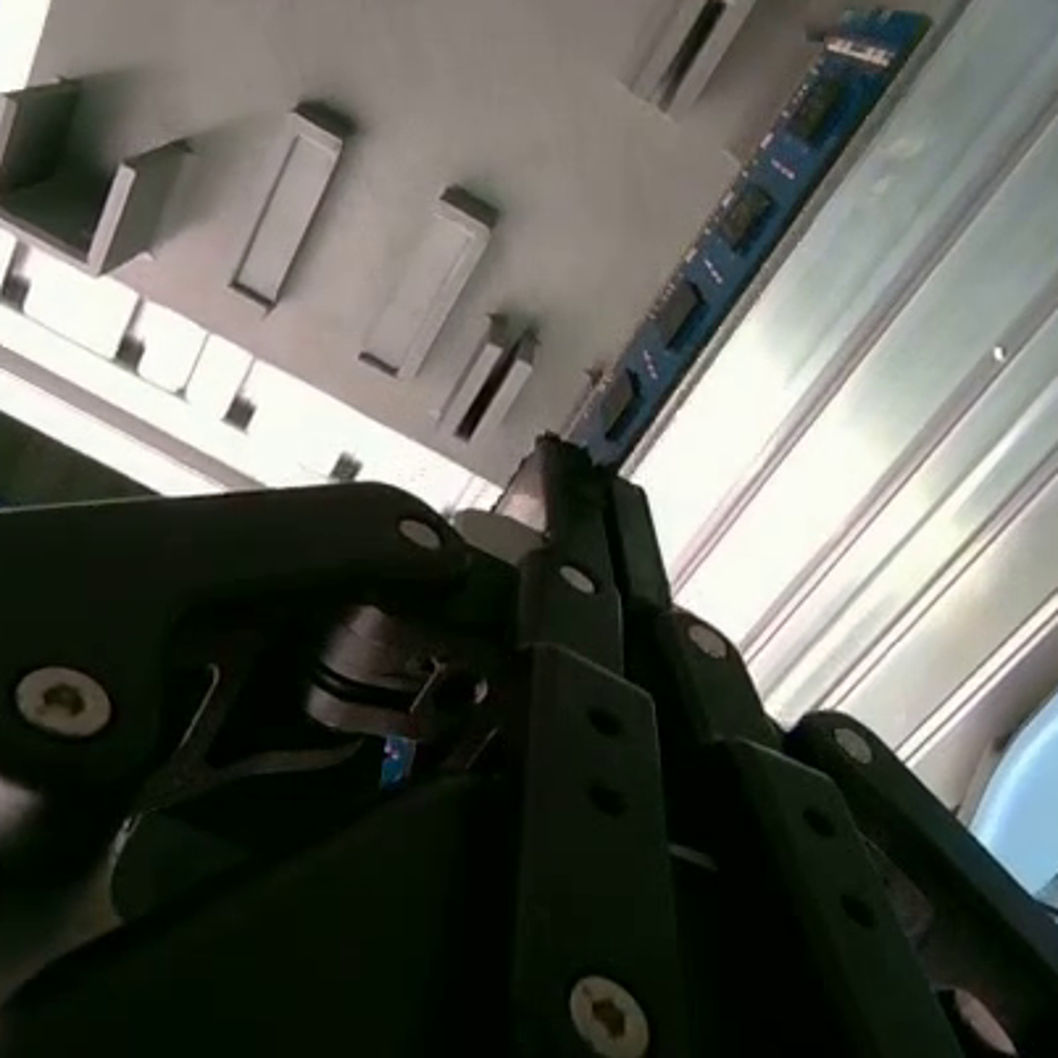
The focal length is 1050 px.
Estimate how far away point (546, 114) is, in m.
0.290
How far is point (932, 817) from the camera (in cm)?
11.8
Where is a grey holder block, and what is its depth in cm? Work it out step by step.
Position in the image: (709, 27)
Edge pixels: (666, 22), (723, 55)
Size in the image = sqrt((723 - 666)**2 + (55 - 22)**2) = 66 px
Actual size ~ 1.6 cm
Depth = focal length * actual size / size in the image = 1050 * 1.6 / 66 = 25.5 cm
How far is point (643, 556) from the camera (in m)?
0.147
